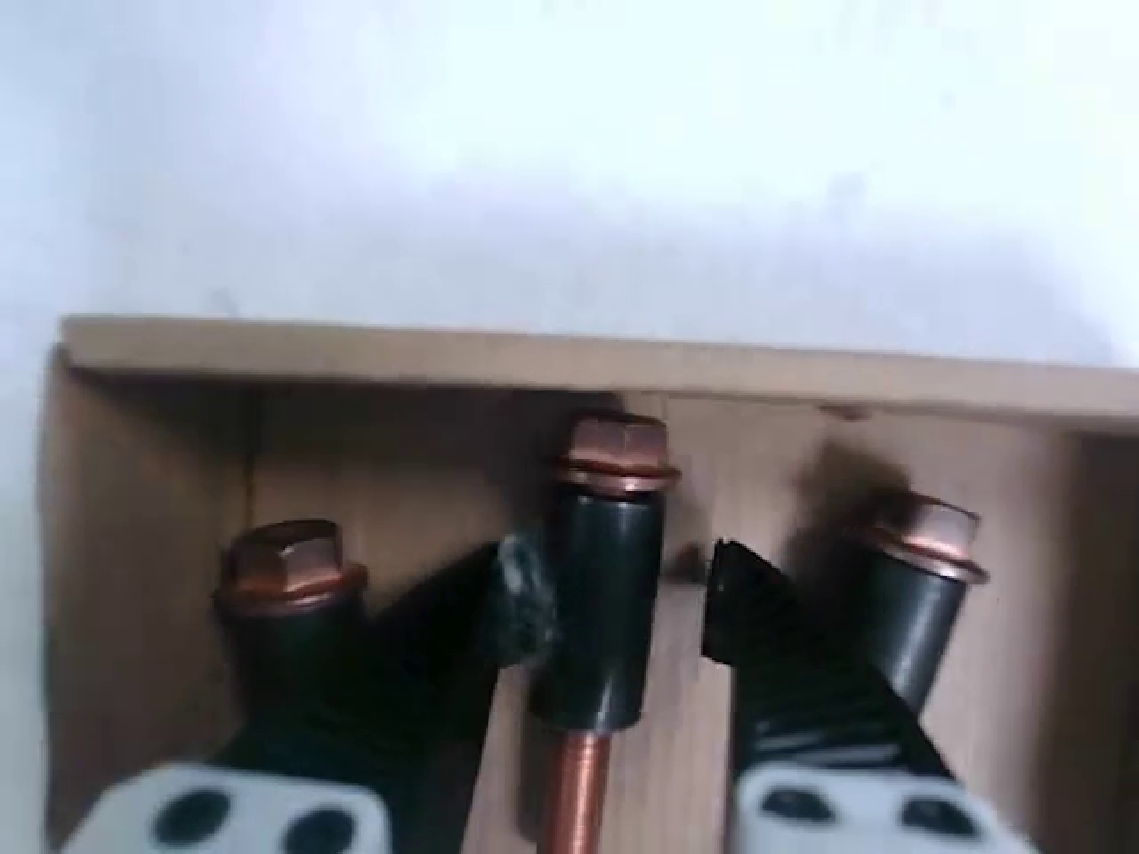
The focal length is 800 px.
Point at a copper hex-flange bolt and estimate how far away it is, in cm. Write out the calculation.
Location: (287, 564)
Opposite edges: (223, 580), (341, 557)
Span in pixels = sqrt((341 - 223)^2 + (580 - 557)^2) = 120 px
Real span ≈ 1.8 cm
Depth = focal length * real span / span in pixels = 800 * 1.8 / 120 = 12.0 cm
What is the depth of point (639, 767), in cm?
14.0
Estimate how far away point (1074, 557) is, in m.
0.14
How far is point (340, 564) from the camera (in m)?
0.12
